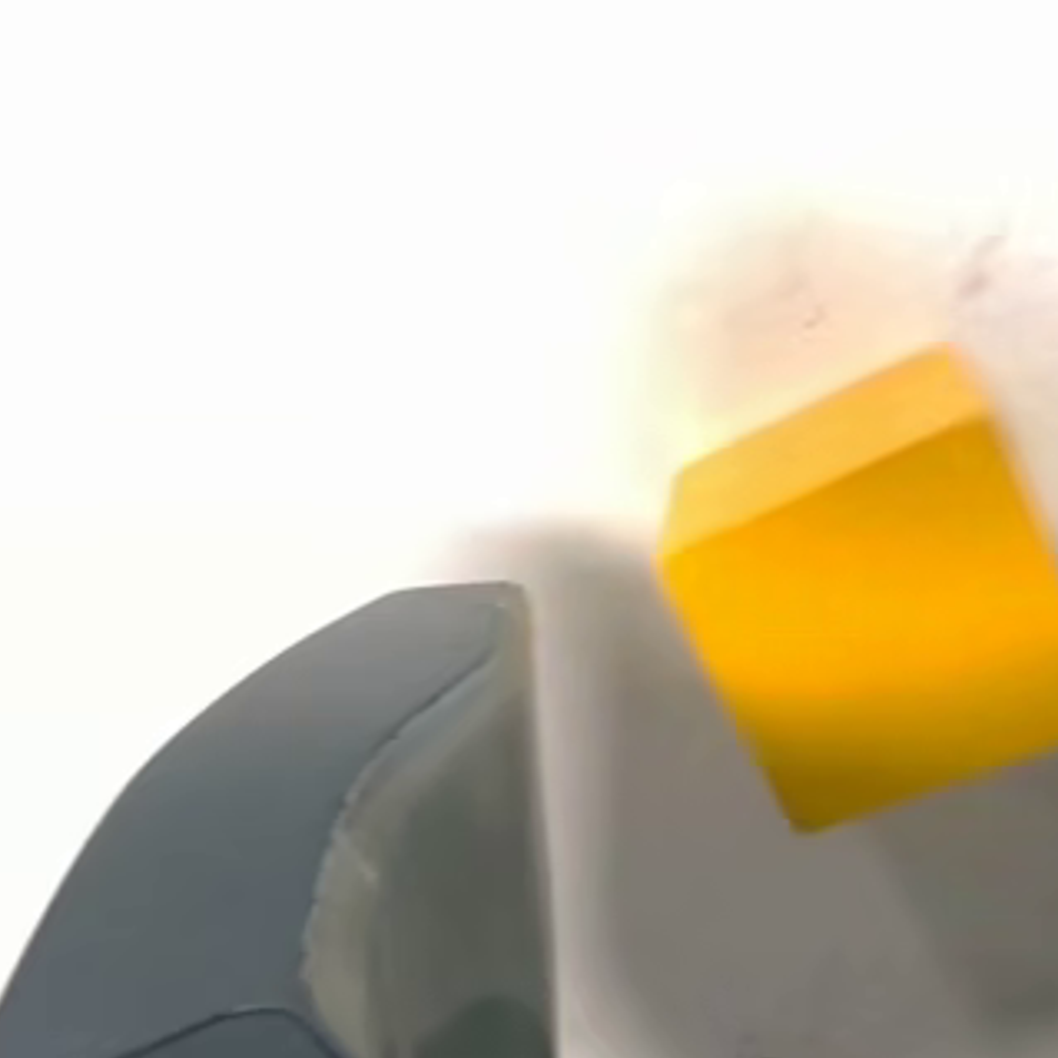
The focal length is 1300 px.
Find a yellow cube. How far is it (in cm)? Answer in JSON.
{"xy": [867, 582], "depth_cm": 14.1}
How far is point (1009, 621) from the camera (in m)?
0.140
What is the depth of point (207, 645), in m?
0.208
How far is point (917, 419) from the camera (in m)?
0.141
